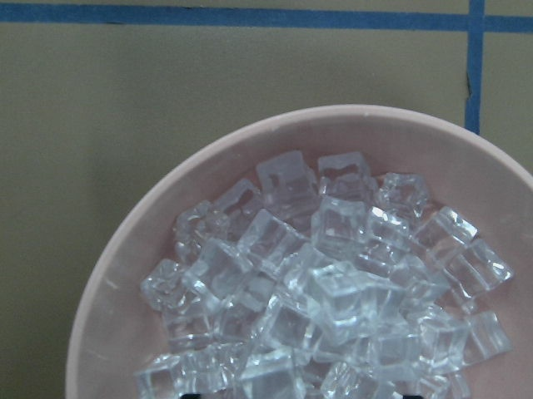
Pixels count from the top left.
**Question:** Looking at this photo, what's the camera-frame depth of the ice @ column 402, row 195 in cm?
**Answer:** 18.7 cm

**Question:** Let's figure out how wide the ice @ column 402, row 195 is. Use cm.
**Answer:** 2.3 cm

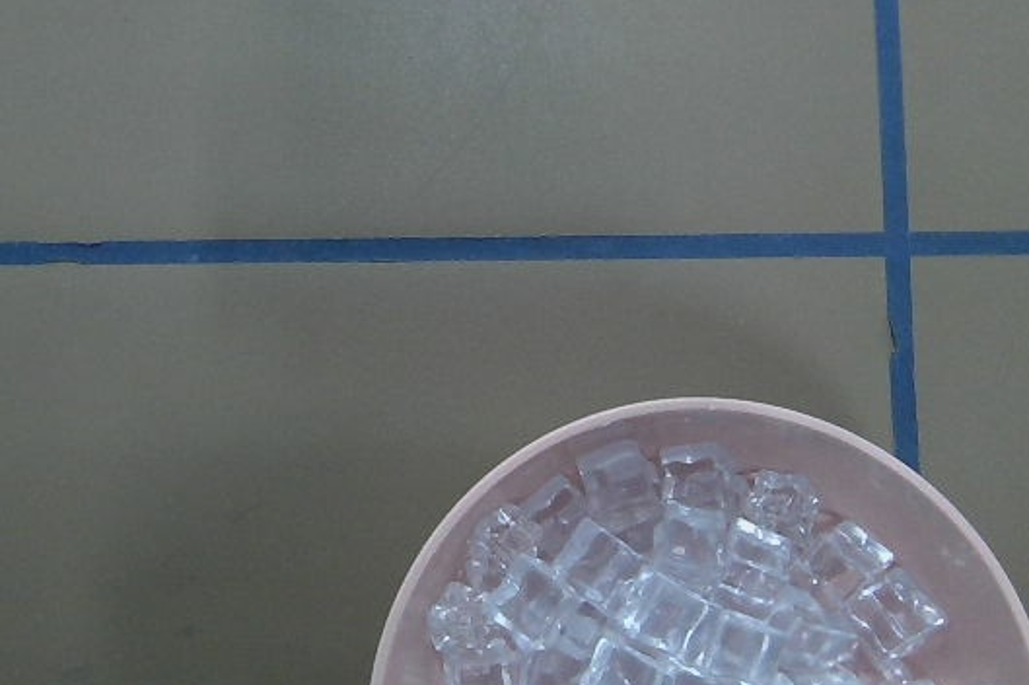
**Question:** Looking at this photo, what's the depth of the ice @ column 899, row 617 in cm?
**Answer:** 30.5 cm

